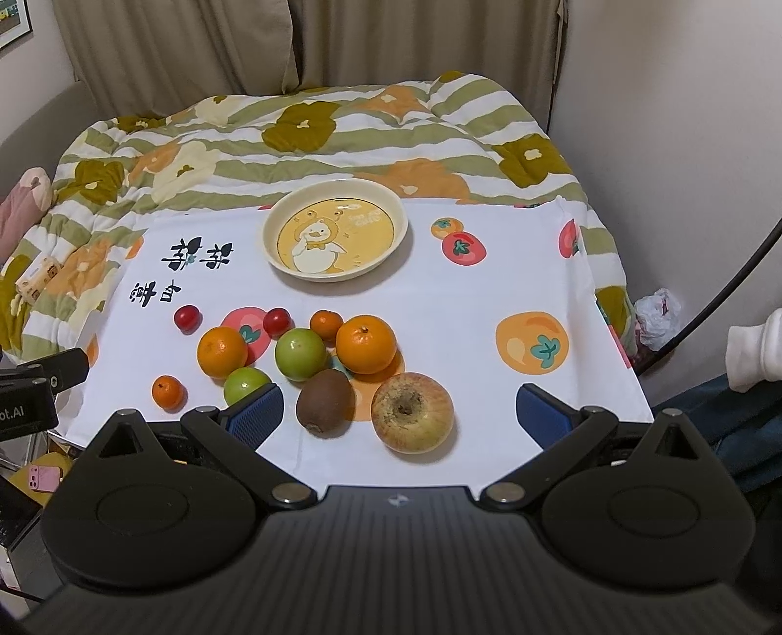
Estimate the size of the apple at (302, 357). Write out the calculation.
Real size ≈ 5.0 cm
Opposite edges: (286, 332), (313, 375)
Size in pixels = √((313 − 286)² + (375 − 332)²) = 51 px
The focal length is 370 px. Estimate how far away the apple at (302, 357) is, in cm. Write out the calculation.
Distance = focal length × real size ÷ size in pixels = 370 × 5.0 ÷ 51 = 36.3 cm
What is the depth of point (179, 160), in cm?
96.9
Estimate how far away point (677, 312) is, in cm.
68.7
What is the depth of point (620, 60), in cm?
75.0
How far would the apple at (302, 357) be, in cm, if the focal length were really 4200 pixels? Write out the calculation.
Distance = focal length × real size ÷ size in pixels = 4200 × 5.0 ÷ 51 = 411.8 cm
